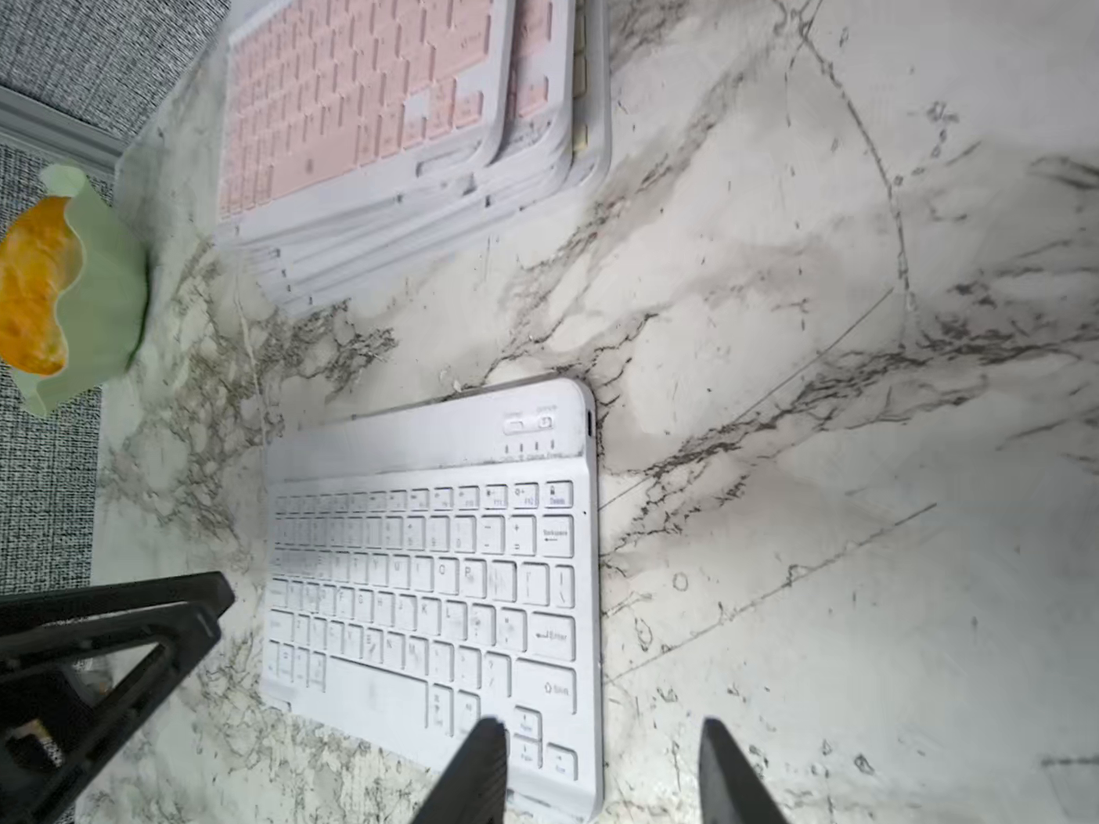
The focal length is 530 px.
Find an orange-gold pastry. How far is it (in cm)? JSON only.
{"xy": [37, 259], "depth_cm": 44.2}
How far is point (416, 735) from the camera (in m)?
0.24
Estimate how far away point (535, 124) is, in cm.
19.1
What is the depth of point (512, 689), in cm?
21.2
